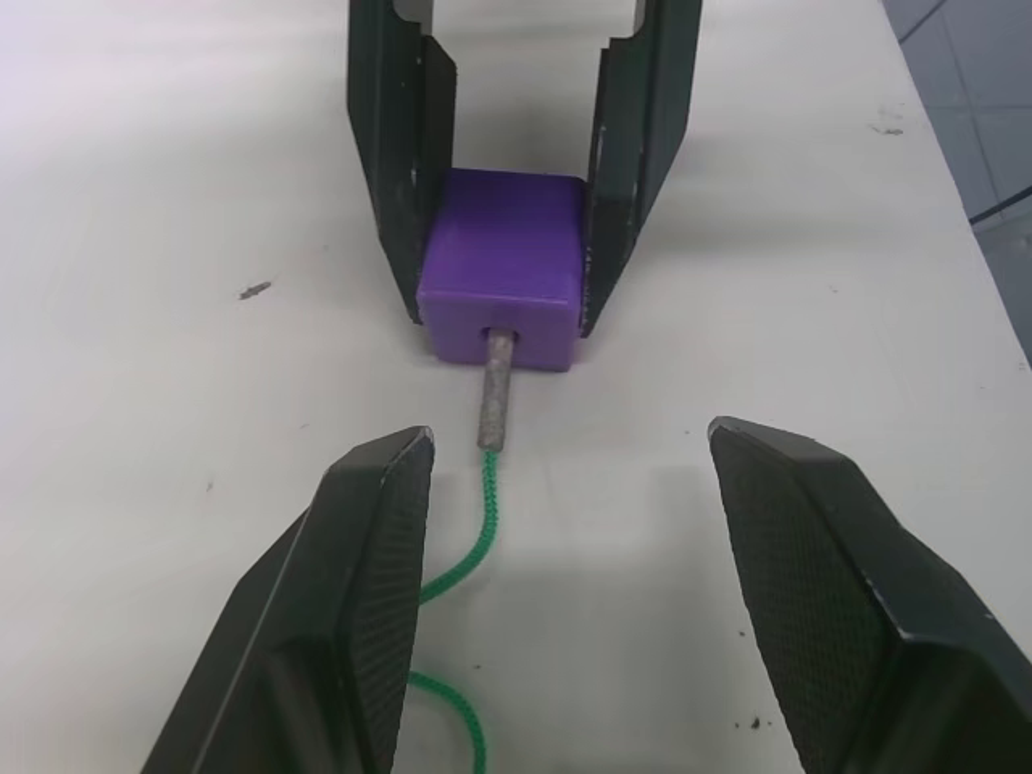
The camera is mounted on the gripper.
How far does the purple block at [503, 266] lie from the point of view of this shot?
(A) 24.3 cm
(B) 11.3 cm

B

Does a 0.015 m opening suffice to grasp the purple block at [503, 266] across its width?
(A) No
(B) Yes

A

